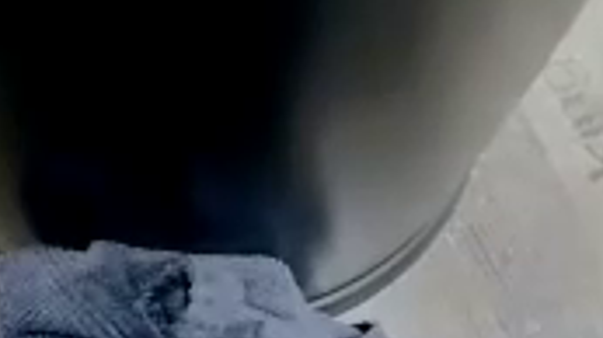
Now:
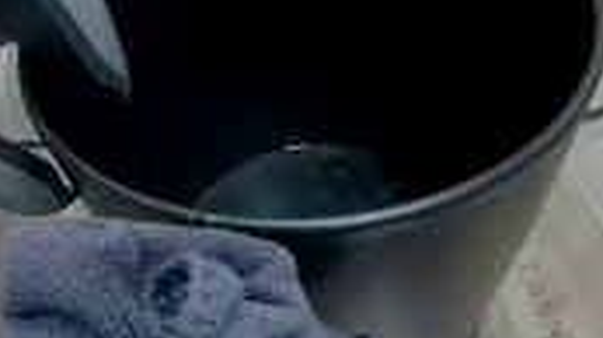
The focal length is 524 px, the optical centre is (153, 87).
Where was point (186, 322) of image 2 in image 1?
on the gripper
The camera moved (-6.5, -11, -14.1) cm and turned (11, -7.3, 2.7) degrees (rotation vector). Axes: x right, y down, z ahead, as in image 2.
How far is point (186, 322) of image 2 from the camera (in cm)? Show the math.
Match in image 1: it moves with the camera, so can't triangulate
Estimated depth: about 9.5 cm
